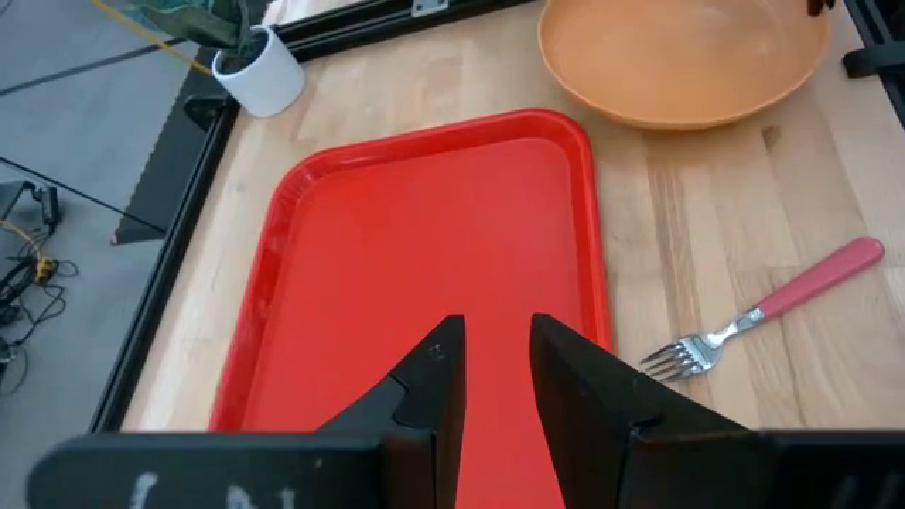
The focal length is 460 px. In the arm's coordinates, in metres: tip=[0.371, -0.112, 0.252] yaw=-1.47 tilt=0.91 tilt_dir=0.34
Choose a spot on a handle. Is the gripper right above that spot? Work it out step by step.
Handle: pixel (859, 255)
Going straight down, the gripper lands at: (578, 463)
Error right in the picture ≈ 0.209 m
Error up in the picture ≈ 0.124 m
Picture right, in the arm's axes = (cos(yaw), sin(yaw)) = (cos(-1.47), sin(-1.47)) = (0.101, -0.995)
Picture up, in the arm's axes = (-sin(yaw), cos(yaw)) = (0.995, 0.101)
Move = error right · picture right + error up · picture up = 0.209 · (0.101, -0.995) + 0.124 · (0.995, 0.101) = (0.144, -0.195) m
New position = tip + move = (0.371, -0.112) + (0.144, -0.195) = (0.515, -0.307) m
Length of the move = √(0.144² + (-0.195)²) = 0.242 m
Lined up (within 0.02 m)? 0.242 ≥ 0.02, so no
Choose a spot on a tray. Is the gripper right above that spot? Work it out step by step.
Tray: pixel (431, 224)
Going straight down, the gripper lands at: (578, 463)
Error right in the picture ≈ -0.115 m
Error up in the picture ≈ 0.223 m
Picture right, in the arm's axes = (cos(yaw), sin(yaw)) = (cos(-1.47), sin(-1.47)) = (0.101, -0.995)
Picture up, in the arm's axes = (-sin(yaw), cos(yaw)) = (0.995, 0.101)
Move = error right · picture right + error up · picture up = -0.115 · (0.101, -0.995) + 0.223 · (0.995, 0.101) = (0.210, 0.137) m
New position = tip + move = (0.371, -0.112) + (0.210, 0.137) = (0.581, 0.025) m
Length of the move = √(0.210² + 0.137²) = 0.251 m
Lined up (within 0.02 m)? 0.251 ≥ 0.02, so no
